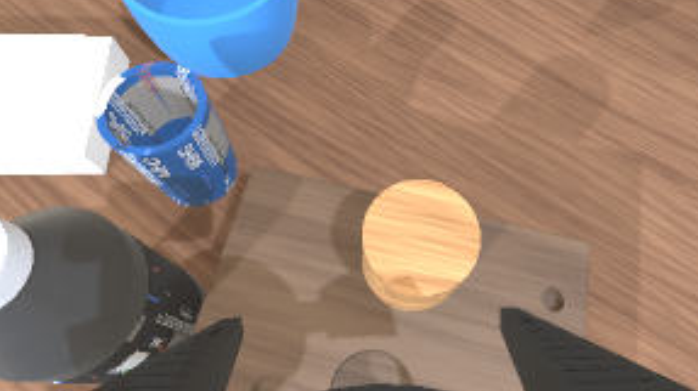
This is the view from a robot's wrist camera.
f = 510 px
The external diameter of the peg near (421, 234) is 5 centimeters.
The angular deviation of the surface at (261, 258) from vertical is 90°.
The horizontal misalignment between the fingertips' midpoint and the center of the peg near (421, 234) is 5 centimeters.
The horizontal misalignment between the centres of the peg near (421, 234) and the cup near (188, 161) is 14 centimeters.
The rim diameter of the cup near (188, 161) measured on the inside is 4 centimeters.
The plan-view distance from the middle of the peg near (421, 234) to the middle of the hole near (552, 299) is 7 centimeters.
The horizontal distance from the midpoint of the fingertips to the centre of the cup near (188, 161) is 15 centimeters.
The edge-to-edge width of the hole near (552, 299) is 1 centimeter.
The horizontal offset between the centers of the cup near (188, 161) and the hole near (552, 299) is 21 centimeters.
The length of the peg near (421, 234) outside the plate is 4 centimeters.
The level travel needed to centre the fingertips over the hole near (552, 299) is 9 centimeters.
